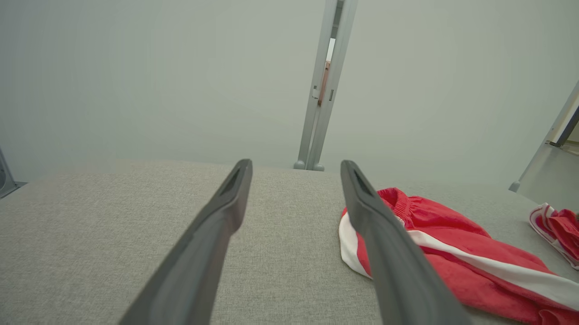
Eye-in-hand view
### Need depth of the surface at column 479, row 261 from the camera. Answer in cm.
~23.0 cm.

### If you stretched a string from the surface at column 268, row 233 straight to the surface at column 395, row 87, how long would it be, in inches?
~25.5 in.

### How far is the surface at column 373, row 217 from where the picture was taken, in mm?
~75 mm.

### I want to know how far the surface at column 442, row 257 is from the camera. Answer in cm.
~24.7 cm.

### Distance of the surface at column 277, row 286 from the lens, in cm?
~22.5 cm.

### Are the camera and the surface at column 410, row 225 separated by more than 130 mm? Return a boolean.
True

